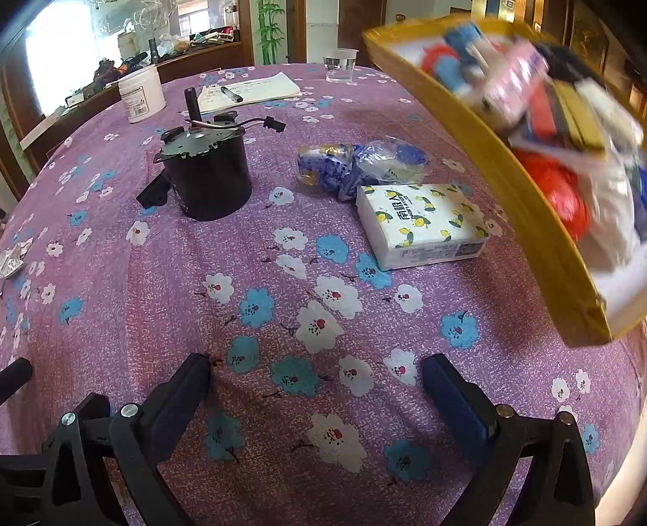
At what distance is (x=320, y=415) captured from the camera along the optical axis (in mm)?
94

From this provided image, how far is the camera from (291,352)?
11.2cm

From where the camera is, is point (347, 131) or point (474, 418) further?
point (347, 131)

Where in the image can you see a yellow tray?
(526,201)

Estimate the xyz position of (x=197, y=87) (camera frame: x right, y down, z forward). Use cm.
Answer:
(-28.2, -41.0, 43.3)

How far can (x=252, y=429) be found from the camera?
88mm

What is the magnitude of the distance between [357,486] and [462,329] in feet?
0.31

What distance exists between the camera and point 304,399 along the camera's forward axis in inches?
3.87

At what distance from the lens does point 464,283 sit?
138 millimetres

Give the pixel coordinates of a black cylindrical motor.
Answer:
[206, 175]

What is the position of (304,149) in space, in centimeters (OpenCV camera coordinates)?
(-1.2, -7.1, 14.9)

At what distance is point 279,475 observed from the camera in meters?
0.07

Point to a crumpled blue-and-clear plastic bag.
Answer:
[358,165]

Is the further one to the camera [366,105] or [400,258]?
[366,105]

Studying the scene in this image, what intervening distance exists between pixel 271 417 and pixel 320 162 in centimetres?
13.9

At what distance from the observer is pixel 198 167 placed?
0.438 ft

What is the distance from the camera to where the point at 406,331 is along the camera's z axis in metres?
0.12

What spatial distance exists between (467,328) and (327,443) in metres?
0.09

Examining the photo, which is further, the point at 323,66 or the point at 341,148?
the point at 323,66
